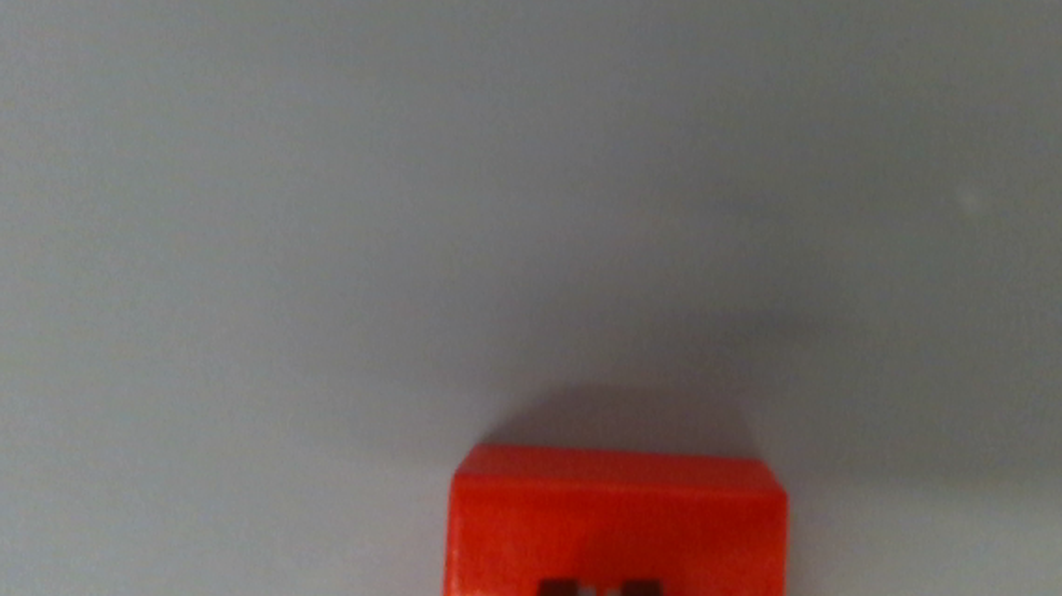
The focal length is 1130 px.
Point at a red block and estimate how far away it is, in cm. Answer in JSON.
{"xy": [602, 518], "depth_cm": 14.6}
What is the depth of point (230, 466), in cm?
16.8
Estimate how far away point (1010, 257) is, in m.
0.167
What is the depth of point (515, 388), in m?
0.168
